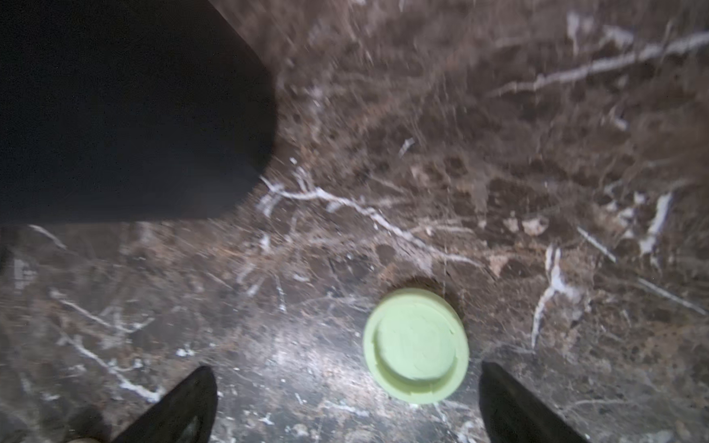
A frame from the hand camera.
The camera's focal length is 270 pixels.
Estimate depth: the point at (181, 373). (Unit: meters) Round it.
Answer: About 0.28 meters
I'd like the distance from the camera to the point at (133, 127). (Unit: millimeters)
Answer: About 134 millimeters
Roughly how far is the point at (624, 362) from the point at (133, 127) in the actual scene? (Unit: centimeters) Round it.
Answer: About 33 centimeters
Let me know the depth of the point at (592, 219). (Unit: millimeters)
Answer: About 194 millimeters
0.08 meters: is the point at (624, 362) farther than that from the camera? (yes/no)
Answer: Yes
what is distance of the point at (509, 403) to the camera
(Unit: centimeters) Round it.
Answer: About 8 centimeters
